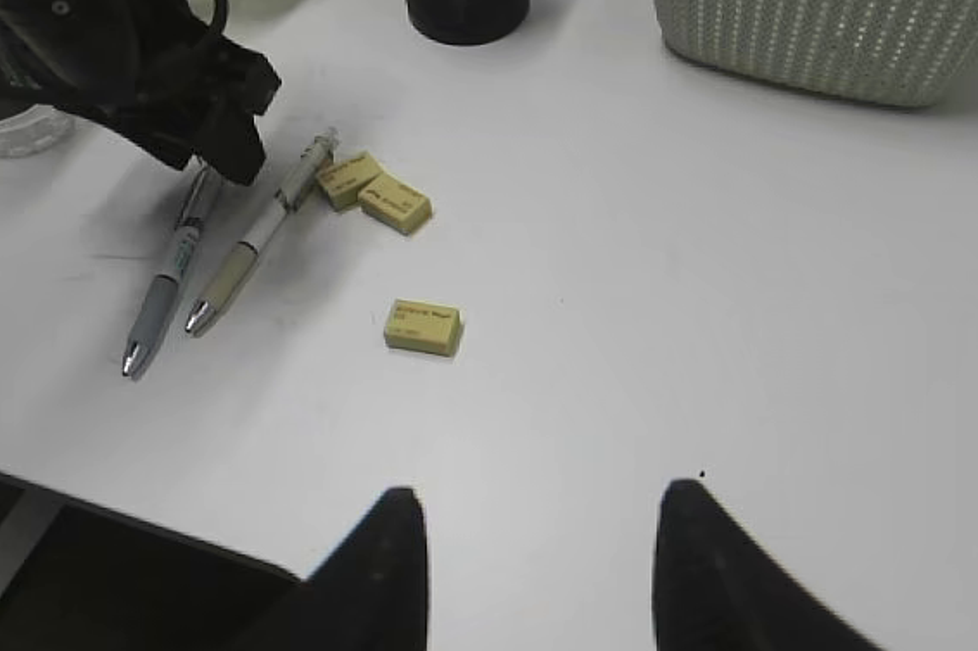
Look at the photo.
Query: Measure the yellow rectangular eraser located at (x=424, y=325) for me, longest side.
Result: 3.4 centimeters
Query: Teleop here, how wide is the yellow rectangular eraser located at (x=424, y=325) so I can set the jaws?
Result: 2.3 centimeters
